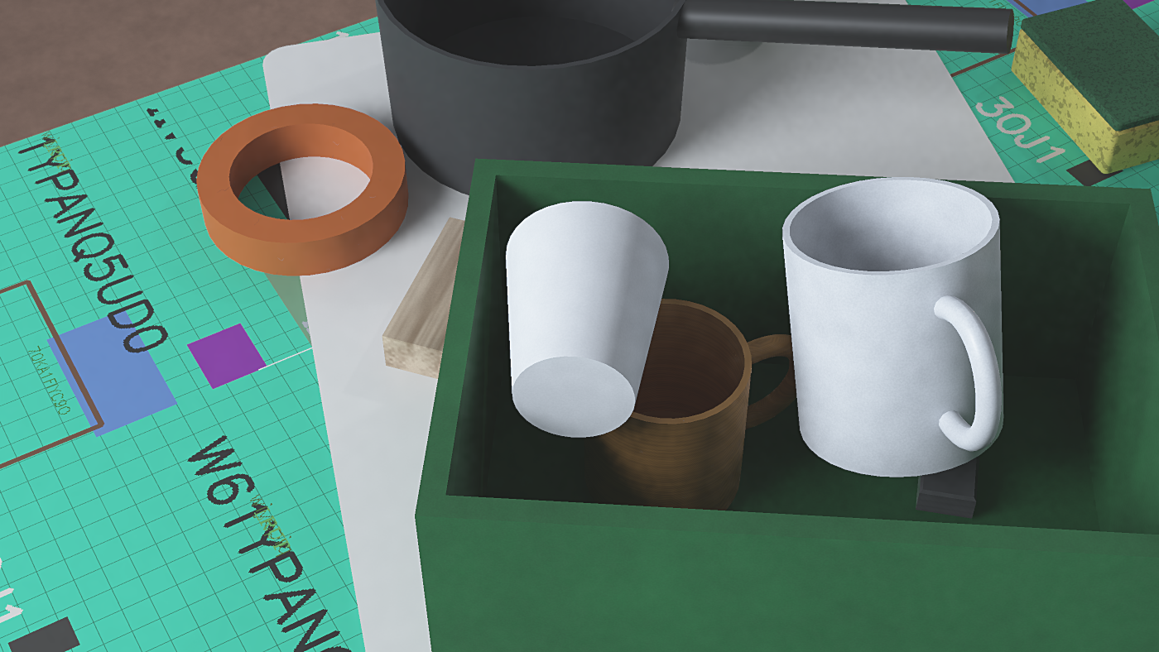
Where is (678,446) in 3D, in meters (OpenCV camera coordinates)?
(0.042, 0.051, 0.738)

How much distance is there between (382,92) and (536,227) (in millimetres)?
312

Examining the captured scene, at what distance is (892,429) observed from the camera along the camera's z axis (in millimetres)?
722

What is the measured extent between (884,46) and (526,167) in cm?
21.2

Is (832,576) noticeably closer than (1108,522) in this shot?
Yes

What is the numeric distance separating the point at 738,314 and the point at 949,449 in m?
0.141

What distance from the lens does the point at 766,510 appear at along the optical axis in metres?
0.793

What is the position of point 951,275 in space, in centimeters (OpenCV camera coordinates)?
(14.8, -2.0, 68.9)

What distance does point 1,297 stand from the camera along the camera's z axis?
89.3 cm

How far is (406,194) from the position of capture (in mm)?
928

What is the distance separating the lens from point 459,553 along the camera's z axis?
2.175 feet

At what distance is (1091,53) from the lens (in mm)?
964

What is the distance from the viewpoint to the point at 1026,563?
64.1cm

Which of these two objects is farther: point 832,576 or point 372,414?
point 372,414

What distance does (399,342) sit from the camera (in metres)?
0.841

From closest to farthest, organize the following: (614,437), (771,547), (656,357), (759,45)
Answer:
(771,547) < (614,437) < (656,357) < (759,45)

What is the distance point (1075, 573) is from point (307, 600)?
329 mm
